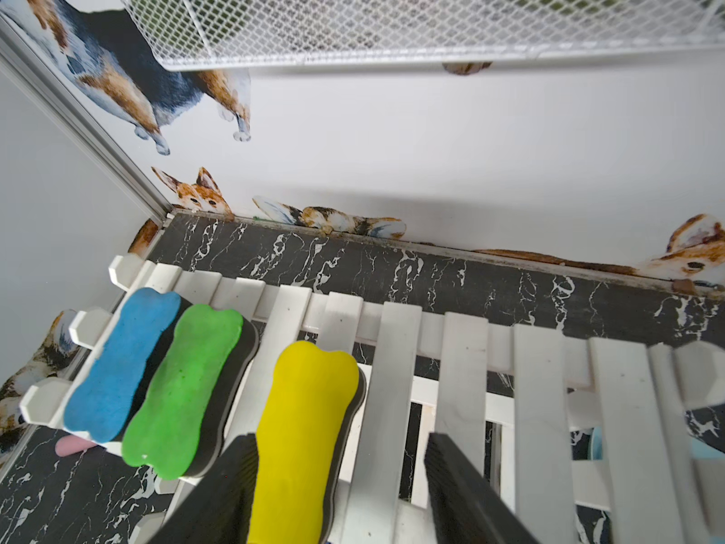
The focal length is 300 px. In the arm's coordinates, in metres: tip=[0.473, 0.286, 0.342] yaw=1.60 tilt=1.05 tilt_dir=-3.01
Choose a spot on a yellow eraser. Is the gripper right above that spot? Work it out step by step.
Yellow eraser: at (287, 484)
Where the gripper would land: (363, 461)
Offset right in the image ≈ -0.023 m
Offset up in the image ≈ -0.008 m
Image right, in the arm's axes = (cos(yaw), sin(yaw)) = (cos(1.60), sin(1.60)) = (-0.029, 1.000)
Image up, in the arm's axes = (-sin(yaw), cos(yaw)) = (-1.000, -0.029)
Move = offset right × image right + offset up × image up = -0.023 × (-0.029, 1.000) + (-0.008) × (-1.000, -0.029) = (0.009, -0.023) m
Goal = tip + move = (0.473, 0.286) + (0.009, -0.023) = (0.482, 0.263) m
Length of the move = √(0.009² + (-0.023)²) = 0.025 m
Lined up (within 0.02 m)? 0.025 ≥ 0.02, so no
